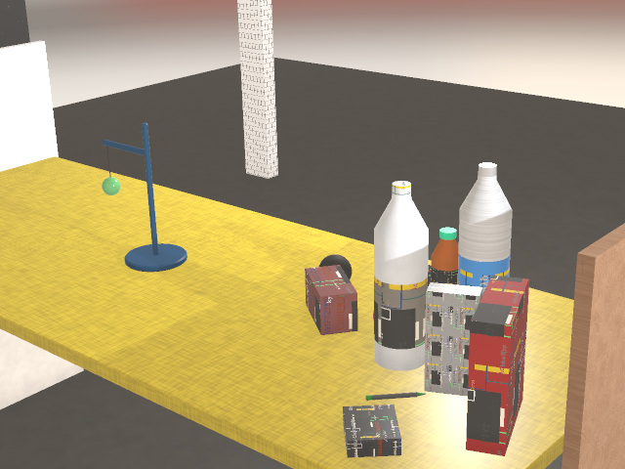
Input: Could you estimate how far the box seen at <371, 431> is from the camera in m? A rough figure will do. Digits only.
Output: 1.4
Input: Find the depth of point <388, 226>. I need it in m. A rough figure will do. Digits only.
Output: 1.6
Input: How far would I have to move to get from the box seen at <371, 431> to point <431, 369> in a straight line in m? A rough figure will do. Digits only.
Output: 0.2
